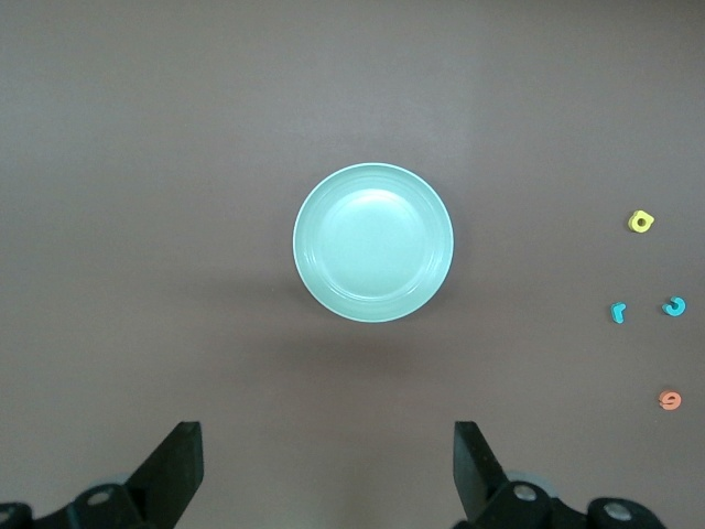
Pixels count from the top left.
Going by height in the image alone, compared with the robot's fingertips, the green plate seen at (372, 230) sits higher.
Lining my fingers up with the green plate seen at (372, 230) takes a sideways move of 3 centimetres right.
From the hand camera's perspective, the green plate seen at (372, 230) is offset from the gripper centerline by 8 centimetres up.
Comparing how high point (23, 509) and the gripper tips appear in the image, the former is lower.
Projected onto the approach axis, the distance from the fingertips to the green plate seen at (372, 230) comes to 39 centimetres.
